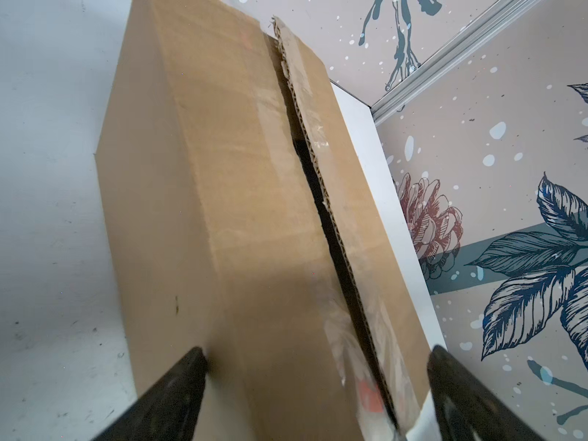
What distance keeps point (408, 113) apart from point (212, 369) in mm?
751

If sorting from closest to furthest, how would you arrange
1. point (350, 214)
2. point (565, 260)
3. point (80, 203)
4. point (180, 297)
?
1. point (180, 297)
2. point (350, 214)
3. point (80, 203)
4. point (565, 260)

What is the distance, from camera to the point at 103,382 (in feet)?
0.62

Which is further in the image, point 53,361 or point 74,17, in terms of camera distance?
point 74,17

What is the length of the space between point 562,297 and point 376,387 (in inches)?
21.42

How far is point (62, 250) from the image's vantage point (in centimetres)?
19.8

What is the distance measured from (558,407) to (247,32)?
2.337 feet

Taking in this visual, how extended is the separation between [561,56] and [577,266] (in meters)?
0.37

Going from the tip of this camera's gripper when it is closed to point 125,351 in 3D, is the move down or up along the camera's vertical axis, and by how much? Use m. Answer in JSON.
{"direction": "down", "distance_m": 0.043}

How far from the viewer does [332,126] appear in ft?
0.54

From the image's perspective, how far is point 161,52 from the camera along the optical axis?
10.5 cm

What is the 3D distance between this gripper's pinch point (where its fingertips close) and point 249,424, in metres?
0.03

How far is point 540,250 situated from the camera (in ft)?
1.43

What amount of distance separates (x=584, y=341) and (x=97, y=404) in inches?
26.57

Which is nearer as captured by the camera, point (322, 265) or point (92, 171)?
point (322, 265)

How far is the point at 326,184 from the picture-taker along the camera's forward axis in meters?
0.13

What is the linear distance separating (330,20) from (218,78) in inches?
19.97

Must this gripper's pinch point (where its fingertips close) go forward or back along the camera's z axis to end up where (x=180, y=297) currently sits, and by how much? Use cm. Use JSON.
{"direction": "forward", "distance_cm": 1.9}

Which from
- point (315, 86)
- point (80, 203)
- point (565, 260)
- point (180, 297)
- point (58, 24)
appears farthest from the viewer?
point (565, 260)

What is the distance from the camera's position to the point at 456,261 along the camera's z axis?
554mm

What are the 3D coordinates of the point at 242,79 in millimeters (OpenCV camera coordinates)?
(-26, -68, 129)

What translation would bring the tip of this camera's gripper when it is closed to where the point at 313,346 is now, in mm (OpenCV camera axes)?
(0, -1, 6)

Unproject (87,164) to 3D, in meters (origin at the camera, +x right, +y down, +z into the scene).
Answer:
(-0.174, -0.045, 0.226)

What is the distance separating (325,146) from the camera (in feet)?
0.48

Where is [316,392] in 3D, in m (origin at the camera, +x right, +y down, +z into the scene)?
(0.009, 0.061, 0.095)

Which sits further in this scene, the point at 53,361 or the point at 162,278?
the point at 53,361

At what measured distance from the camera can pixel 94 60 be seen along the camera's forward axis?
0.850 feet
